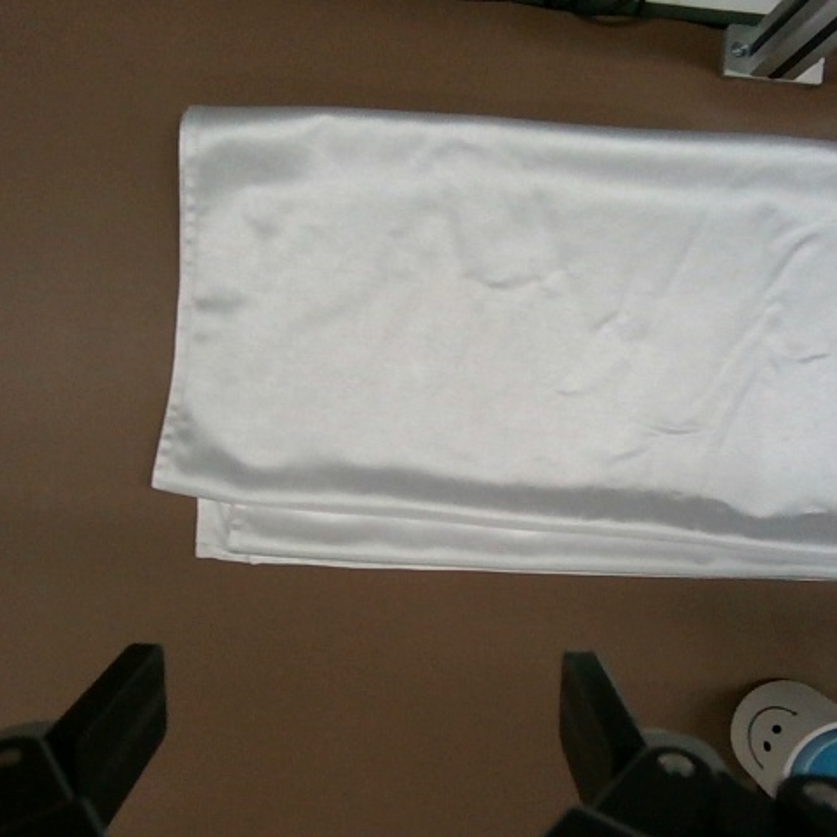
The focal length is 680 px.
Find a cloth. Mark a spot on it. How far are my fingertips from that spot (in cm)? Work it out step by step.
Where the fingertips would meet: pixel (364, 681), depth ≈ 16.4 cm
Cloth: pixel (480, 344), depth ≈ 54.3 cm
Forward = object depth - fingertip depth = 54.3 - 16.4 = 37.9 cm
Right of the fingertips ≈ 7.0 cm
Down from the fingertips ≈ -12.8 cm
Distance = √(forward² + right² + down²) = √(37.9² + 7.0² + (-12.8)²) = 40.6 cm
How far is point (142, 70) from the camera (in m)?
0.536
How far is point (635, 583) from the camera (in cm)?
55.2
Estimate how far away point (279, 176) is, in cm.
53.1
